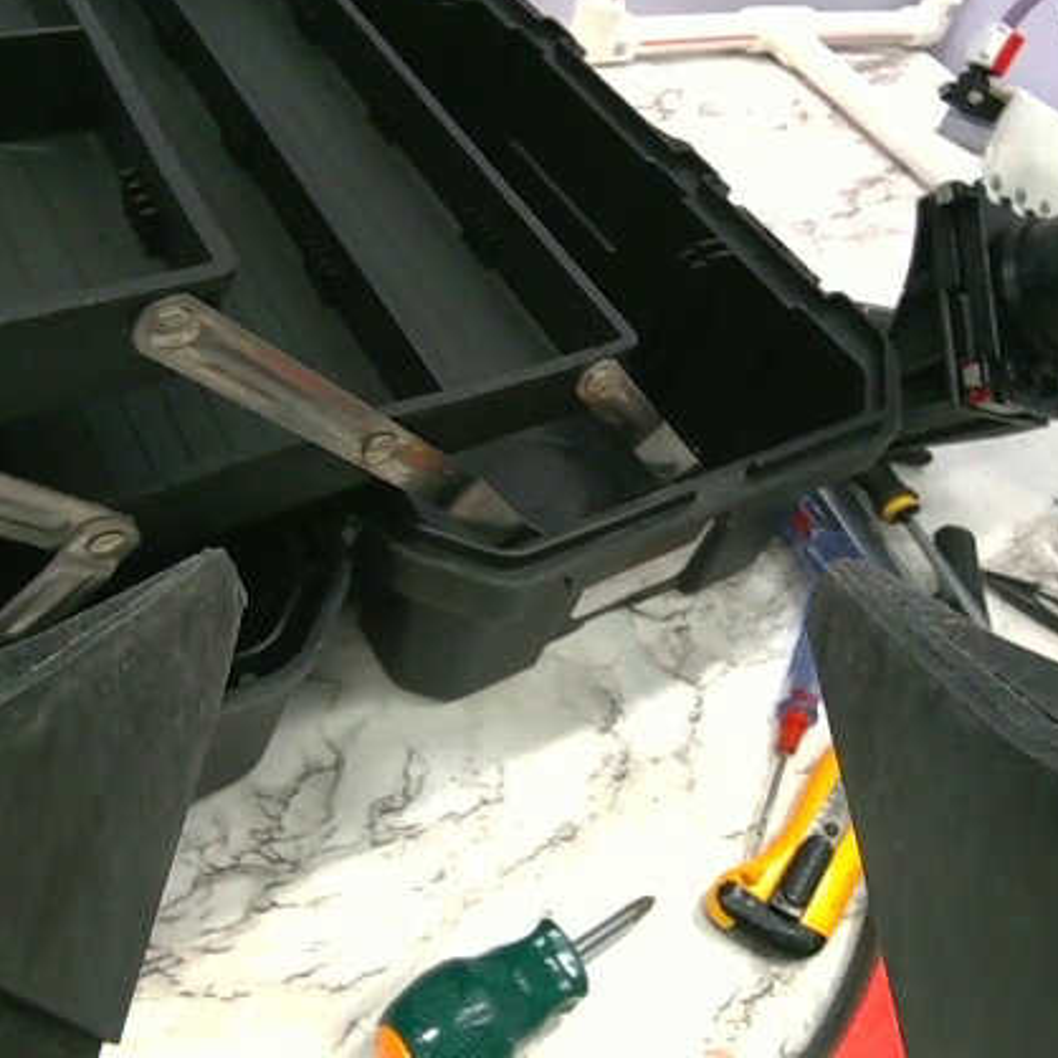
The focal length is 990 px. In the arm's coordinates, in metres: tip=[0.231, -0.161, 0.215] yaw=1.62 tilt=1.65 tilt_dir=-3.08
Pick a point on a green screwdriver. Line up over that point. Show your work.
Green screwdriver: at (489, 993)
Spot straight below the gripper: (388, 991)
Gap right in the picture ≈ 0.025 m
Gap up in the picture ≈ -0.007 m
Picture right, in the arm's axes = (cos(yaw), sin(yaw)) = (cos(1.62), sin(1.62)) = (-0.049, 0.999)
Picture up, in the arm's axes = (-sin(yaw), cos(yaw)) = (-0.999, -0.049)
Move = gap right · picture right + gap up · picture up = 0.025 · (-0.049, 0.999) + (-0.007) · (-0.999, -0.049) = (0.006, 0.025) m
Goal = tip + move = (0.231, -0.161) + (0.006, 0.025) = (0.237, -0.136) m
Distance to move = √(0.006² + 0.025²) = 0.026 m
Lined up already (within 0.02 m)? 0.026 ≥ 0.02, so no
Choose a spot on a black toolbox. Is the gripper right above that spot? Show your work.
Black toolbox: at (517, 299)
Spot straight below the gripper: (388, 991)
Gap right in the picture ≈ 0.006 m
Gap up in the picture ≈ 0.160 m
Picture right, in the arm's axes = (cos(yaw), sin(yaw)) = (cos(1.62), sin(1.62)) = (-0.049, 0.999)
Picture up, in the arm's axes = (-sin(yaw), cos(yaw)) = (-0.999, -0.049)
Move = gap right · picture right + gap up · picture up = 0.006 · (-0.049, 0.999) + 0.160 · (-0.999, -0.049) = (-0.160, -0.002) m
Goal = tip + move = (0.231, -0.161) + (-0.160, -0.002) = (0.071, -0.163) m
Distance to move = √((-0.160)² + (-0.002)²) = 0.160 m
Lined up (within 0.02 m)? 0.160 ≥ 0.02, so no
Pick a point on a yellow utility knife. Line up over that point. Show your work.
Yellow utility knife: at (796, 871)
Spot straight below the gripper: (388, 991)
Gap right in the picture ≈ 0.127 m
Gap up in the picture ≈ 0.040 m
Picture right, in the arm's axes = (cos(yaw), sin(yaw)) = (cos(1.62), sin(1.62)) = (-0.049, 0.999)
Picture up, in the arm's axes = (-sin(yaw), cos(yaw)) = (-0.999, -0.049)
Move = gap right · picture right + gap up · picture up = 0.127 · (-0.049, 0.999) + 0.040 · (-0.999, -0.049) = (-0.046, 0.125) m
Goal = tip + move = (0.231, -0.161) + (-0.046, 0.125) = (0.185, -0.036) m
Distance to move = √((-0.046)² + 0.125²) = 0.133 m
Lined up already (within 0.02 m)? 0.133 ≥ 0.02, so no
